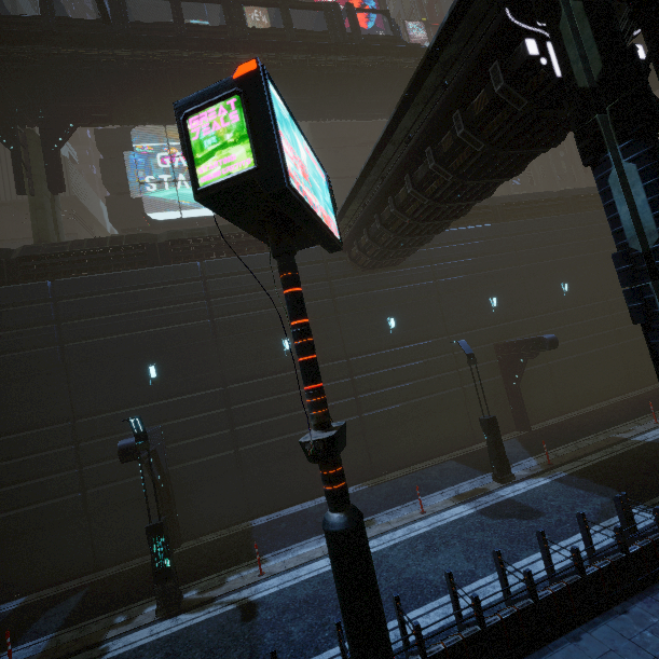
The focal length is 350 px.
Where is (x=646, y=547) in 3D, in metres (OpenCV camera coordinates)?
(6.70, 4.60, 7.22)

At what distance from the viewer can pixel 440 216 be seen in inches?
485

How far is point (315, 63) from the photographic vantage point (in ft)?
67.3

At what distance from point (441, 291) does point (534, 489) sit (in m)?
10.5

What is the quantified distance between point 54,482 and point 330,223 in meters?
15.6

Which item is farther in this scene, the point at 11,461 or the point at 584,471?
the point at 11,461

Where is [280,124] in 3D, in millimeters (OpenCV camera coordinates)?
(-565, -2398, 4035)

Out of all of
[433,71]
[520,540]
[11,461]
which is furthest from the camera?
[11,461]

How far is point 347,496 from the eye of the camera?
4.60 meters

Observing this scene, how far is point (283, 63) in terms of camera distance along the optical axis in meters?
20.0

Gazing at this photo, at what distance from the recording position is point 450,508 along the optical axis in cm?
1223

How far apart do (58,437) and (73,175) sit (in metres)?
27.0

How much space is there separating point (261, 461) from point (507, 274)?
56.2 ft

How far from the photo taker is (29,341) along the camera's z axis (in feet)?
46.5

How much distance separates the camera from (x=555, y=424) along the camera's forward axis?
1858cm

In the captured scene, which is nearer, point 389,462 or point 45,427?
point 45,427

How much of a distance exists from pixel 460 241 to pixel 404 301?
5.19 meters

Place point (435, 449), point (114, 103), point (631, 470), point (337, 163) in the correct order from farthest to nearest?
point (337, 163) → point (114, 103) → point (435, 449) → point (631, 470)

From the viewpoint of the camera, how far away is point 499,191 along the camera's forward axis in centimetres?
3486

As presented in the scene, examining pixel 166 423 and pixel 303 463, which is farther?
pixel 303 463

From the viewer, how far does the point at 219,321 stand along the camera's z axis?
52.7 feet

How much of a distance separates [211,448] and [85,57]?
2013 cm

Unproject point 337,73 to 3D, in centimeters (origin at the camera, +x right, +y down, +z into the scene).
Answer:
(48, -1582, 2128)
